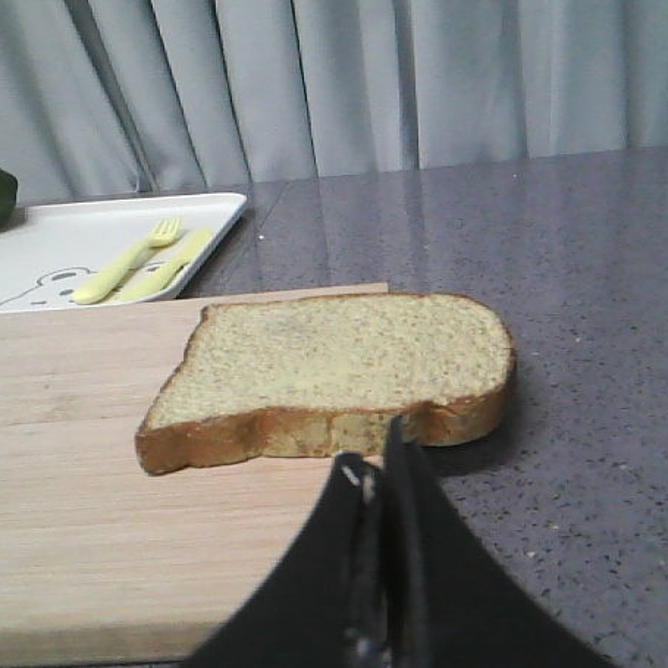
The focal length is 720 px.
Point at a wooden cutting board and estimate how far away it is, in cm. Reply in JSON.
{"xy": [50, 555], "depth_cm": 22.9}
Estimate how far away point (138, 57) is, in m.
0.72
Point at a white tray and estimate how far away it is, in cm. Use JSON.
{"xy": [27, 266], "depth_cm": 56.1}
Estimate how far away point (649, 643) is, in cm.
19.6
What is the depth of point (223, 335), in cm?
33.1
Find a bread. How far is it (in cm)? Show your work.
Position in the image: (307, 376)
Edge pixels: (159, 392), (515, 360)
Apparent size = √((515 − 159)² + (392 − 360)²) = 357 px
Actual size ≈ 14.1 cm
Distance = focal length × actual size / apparent size = 720 × 14.1 / 357 = 28.4 cm
